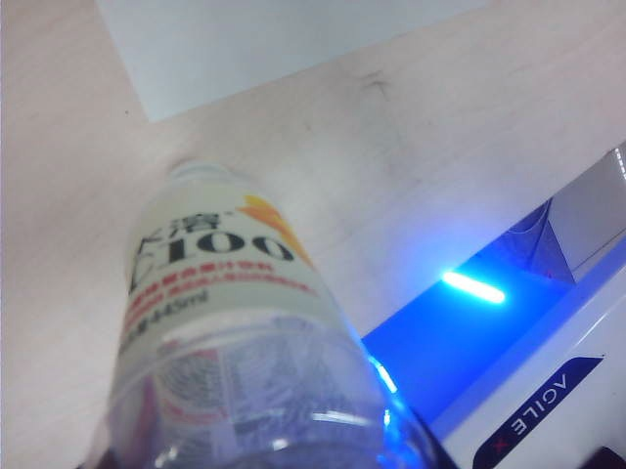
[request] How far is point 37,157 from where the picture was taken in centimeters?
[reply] The depth is 22.1 centimeters.
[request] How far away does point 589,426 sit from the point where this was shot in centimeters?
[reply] It's 38.8 centimeters away.
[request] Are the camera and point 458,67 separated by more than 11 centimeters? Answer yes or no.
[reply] Yes
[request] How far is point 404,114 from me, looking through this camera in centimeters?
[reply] I'd say 27.2 centimeters.
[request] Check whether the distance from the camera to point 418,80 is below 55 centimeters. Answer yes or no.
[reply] Yes
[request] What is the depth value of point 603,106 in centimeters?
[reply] Point 603,106 sits about 31.4 centimeters away.
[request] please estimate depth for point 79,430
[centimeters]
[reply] Maybe 25.9 centimeters.
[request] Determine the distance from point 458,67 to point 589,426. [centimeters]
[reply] My estimate is 32.9 centimeters.
